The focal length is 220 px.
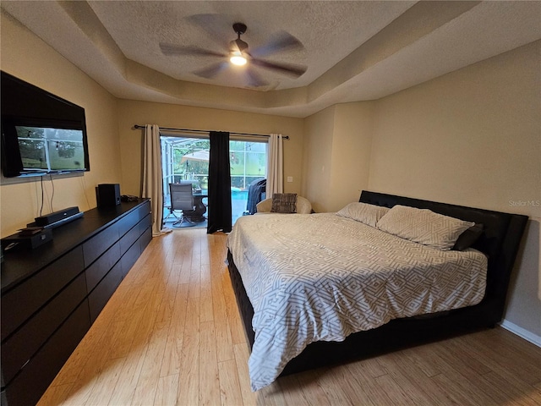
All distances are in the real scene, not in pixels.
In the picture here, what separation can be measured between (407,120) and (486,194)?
51.0 inches

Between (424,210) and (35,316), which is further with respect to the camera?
(424,210)

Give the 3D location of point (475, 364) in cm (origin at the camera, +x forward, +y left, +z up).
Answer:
(157, -143, -112)

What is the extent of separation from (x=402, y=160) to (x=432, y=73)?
1013 millimetres

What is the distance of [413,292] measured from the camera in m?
1.57

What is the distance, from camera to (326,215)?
127 inches

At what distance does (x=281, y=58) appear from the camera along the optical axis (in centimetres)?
272

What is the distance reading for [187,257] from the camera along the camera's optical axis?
10.6ft

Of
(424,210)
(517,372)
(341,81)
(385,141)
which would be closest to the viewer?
(517,372)

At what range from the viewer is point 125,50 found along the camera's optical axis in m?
2.63

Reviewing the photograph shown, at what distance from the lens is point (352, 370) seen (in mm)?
1491

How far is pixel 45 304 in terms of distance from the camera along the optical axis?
51.6 inches

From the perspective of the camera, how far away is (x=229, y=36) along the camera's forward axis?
2.29 metres

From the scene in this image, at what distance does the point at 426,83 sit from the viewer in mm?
2641

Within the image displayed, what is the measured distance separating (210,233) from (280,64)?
319 centimetres

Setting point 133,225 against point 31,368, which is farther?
point 133,225

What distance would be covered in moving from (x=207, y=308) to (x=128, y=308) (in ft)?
2.38

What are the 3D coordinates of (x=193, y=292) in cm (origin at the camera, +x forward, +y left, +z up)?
(237, 81, -94)

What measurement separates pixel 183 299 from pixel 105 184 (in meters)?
1.87

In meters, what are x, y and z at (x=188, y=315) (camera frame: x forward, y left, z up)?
(2.01, 0.73, -1.00)

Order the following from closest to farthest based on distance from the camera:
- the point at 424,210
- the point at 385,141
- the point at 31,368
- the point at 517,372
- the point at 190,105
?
1. the point at 31,368
2. the point at 517,372
3. the point at 424,210
4. the point at 385,141
5. the point at 190,105

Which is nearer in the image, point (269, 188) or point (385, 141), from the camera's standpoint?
point (385, 141)

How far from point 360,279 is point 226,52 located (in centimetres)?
266
